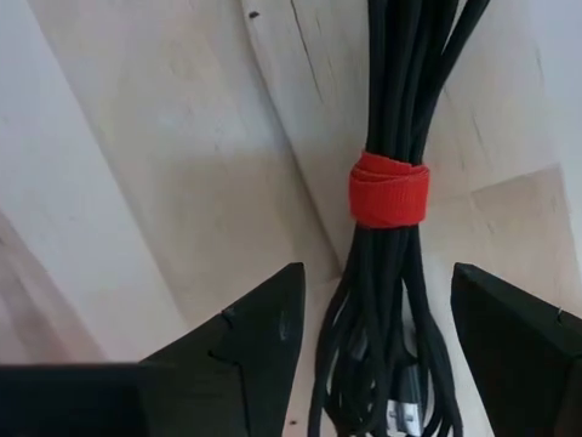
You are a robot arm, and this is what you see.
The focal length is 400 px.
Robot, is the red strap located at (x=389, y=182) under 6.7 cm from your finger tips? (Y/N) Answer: Y
